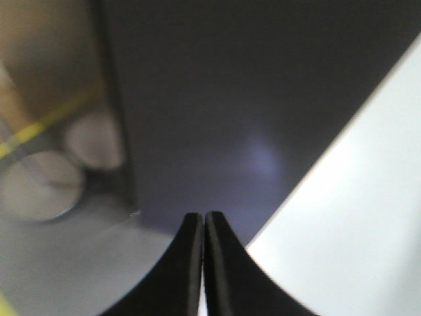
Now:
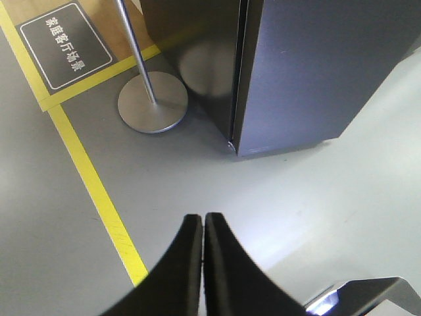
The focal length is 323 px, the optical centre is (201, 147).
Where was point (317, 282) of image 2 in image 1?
out of view
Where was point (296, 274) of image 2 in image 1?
out of view
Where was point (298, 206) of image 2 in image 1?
hidden
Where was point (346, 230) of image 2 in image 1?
hidden
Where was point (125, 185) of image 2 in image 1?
[22, 289]
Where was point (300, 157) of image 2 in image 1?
hidden
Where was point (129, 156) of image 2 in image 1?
[23, 254]
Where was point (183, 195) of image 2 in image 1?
[93, 283]
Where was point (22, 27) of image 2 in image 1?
out of view
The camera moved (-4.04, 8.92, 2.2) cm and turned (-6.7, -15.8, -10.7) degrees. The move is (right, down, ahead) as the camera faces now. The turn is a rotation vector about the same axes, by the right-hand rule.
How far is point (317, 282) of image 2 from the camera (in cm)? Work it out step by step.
Same point in image 1: out of view, so can't triangulate
Estimated depth ~ 97.3 cm
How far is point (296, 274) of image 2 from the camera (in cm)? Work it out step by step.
Same point in image 1: out of view, so can't triangulate
Estimated depth ~ 98.4 cm
